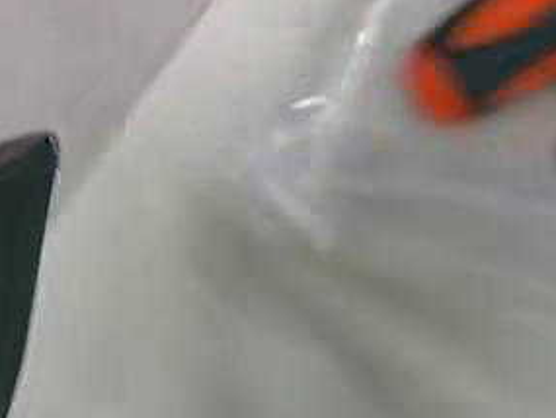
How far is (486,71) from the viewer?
0.155 m

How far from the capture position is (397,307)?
0.171 metres

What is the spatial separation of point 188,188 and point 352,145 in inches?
1.78

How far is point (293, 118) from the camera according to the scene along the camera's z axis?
19.6cm

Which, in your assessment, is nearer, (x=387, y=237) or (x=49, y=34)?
(x=387, y=237)

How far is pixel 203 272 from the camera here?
192mm

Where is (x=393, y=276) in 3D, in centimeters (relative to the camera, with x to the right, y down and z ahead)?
(2.5, 1.5, 17.4)

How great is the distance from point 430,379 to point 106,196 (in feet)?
0.327

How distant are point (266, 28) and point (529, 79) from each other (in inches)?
3.11

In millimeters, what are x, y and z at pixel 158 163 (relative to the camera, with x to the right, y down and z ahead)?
(-33, -13, 208)

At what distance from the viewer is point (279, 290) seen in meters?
0.183

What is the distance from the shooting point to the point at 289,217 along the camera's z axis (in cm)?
18.8

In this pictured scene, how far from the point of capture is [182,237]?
19.7 cm

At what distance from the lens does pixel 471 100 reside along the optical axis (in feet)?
0.523

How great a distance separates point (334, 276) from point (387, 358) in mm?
22

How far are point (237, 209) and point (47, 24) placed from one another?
0.103 meters

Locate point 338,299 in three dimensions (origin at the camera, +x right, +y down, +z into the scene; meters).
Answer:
(0.013, 0.020, 0.177)

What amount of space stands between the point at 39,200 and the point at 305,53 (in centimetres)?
11.9

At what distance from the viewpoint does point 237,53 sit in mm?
210
